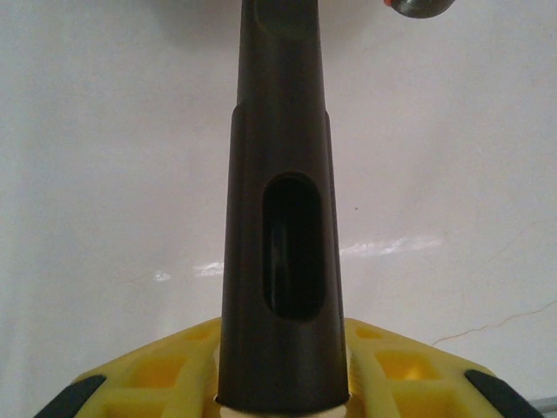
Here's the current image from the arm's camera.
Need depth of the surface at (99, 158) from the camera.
Looks like 17.0 centimetres.
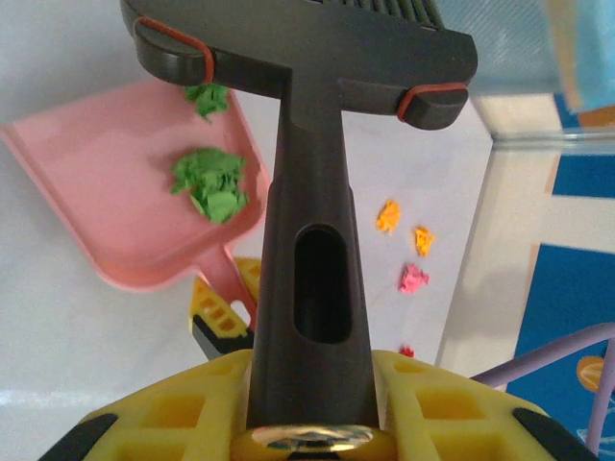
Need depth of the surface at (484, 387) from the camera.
Looks like 7.2 centimetres.
